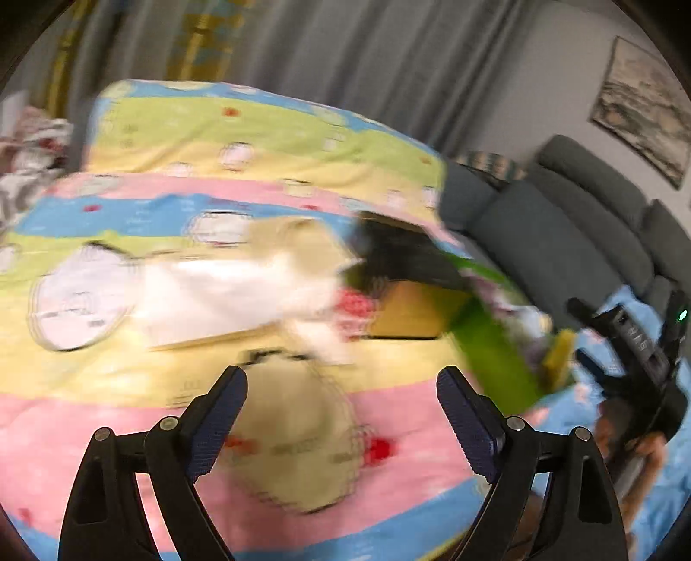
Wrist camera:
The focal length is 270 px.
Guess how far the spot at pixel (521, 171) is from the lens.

911 millimeters

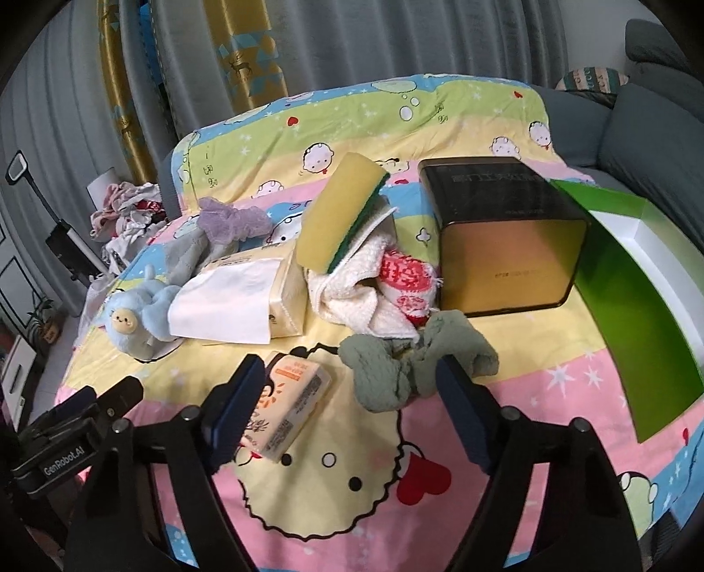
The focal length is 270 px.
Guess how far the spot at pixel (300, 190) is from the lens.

483 millimeters

